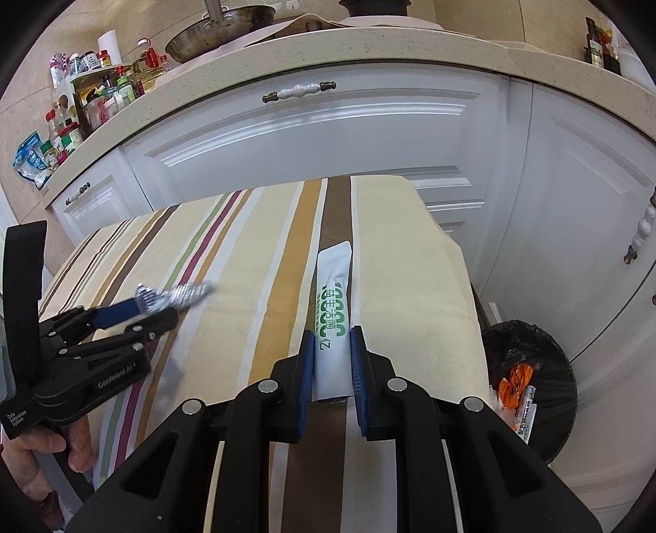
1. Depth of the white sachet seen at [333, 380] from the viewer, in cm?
10.0 cm
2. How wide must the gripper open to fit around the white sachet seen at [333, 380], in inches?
0.6 in
